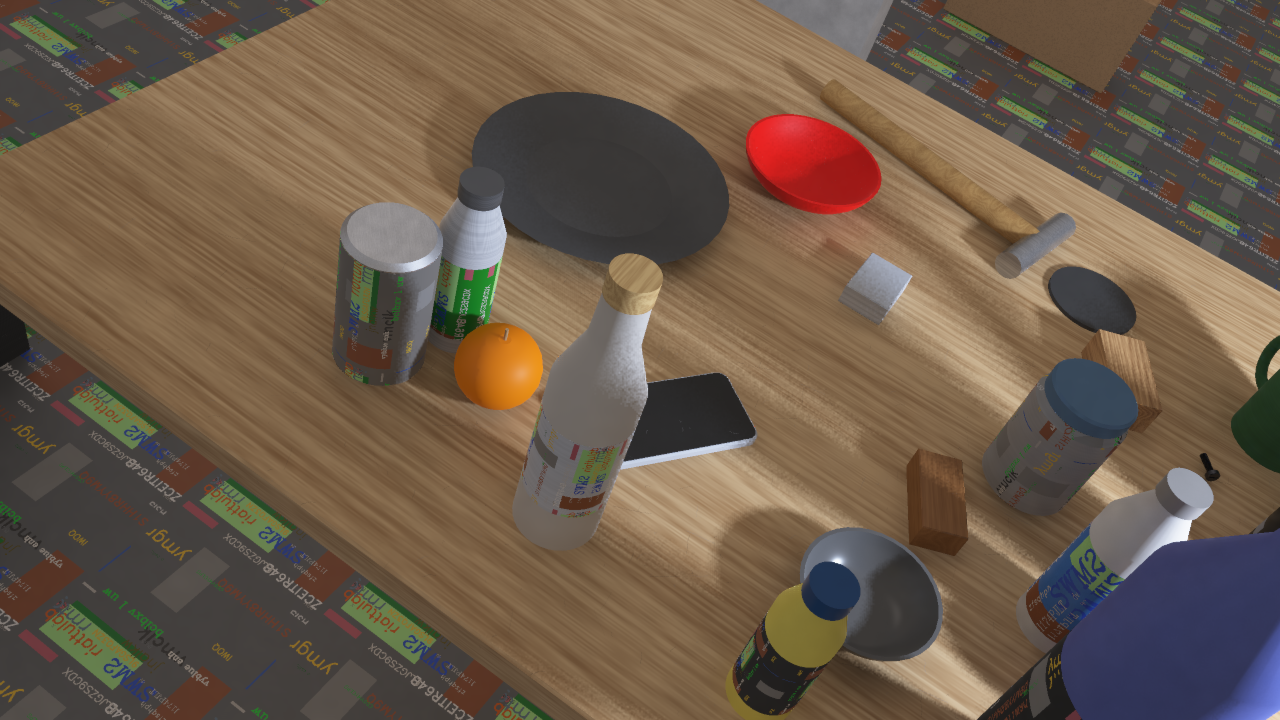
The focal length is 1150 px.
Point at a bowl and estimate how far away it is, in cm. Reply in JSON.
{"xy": [888, 595], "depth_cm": 79.6}
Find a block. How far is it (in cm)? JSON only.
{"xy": [936, 502], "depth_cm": 83.8}
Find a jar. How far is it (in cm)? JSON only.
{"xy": [1059, 436], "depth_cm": 82.1}
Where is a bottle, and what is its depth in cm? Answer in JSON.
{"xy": [468, 258], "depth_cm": 78.2}
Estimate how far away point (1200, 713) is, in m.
0.536
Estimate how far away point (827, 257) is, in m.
1.034
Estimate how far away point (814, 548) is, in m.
0.781
